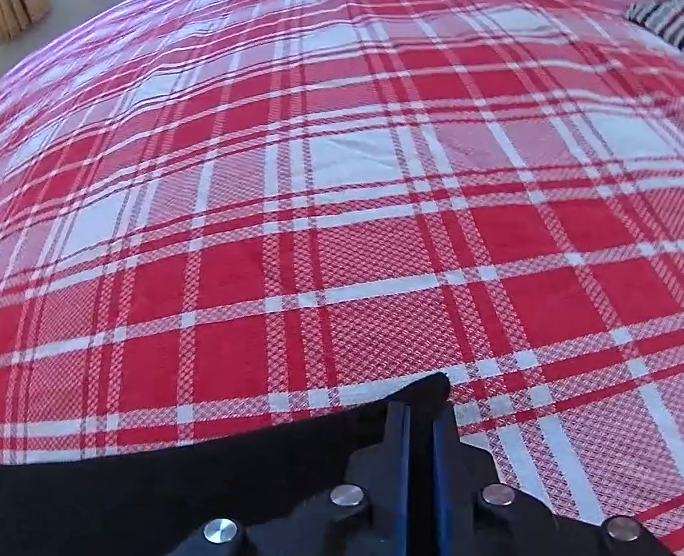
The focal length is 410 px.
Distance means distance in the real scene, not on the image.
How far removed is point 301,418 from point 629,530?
0.369ft

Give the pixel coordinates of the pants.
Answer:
[78, 506]

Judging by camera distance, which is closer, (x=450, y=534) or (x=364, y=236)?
(x=450, y=534)

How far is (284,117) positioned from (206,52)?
7.93 inches

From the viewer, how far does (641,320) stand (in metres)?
0.132

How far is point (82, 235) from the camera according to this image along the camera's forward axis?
231 millimetres

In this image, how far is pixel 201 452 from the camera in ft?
0.440

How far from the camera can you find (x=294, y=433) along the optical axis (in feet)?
0.436

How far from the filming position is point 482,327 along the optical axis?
14.8 centimetres

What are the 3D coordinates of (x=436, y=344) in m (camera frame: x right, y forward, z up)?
(0.035, 0.148, -0.025)

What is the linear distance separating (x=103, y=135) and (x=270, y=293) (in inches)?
10.46

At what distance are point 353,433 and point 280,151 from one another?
0.166 meters

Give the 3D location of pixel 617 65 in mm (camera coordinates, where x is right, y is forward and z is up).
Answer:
(211, 243, 180)

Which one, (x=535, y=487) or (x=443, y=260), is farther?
(x=443, y=260)

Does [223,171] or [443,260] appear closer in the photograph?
[443,260]

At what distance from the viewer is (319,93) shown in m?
0.263

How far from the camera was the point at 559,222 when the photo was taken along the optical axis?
170 mm

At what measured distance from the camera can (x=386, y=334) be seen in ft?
0.507
